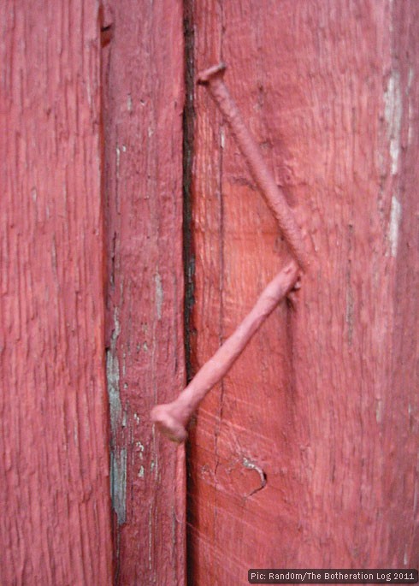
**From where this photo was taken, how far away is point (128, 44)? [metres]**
0.242 metres

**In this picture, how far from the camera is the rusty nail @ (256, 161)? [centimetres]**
22.8 centimetres

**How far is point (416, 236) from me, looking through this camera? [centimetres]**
22.3 centimetres

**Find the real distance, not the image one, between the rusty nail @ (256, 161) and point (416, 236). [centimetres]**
5.2 centimetres

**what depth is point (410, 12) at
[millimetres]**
214 millimetres

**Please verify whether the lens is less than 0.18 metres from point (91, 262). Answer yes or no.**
No

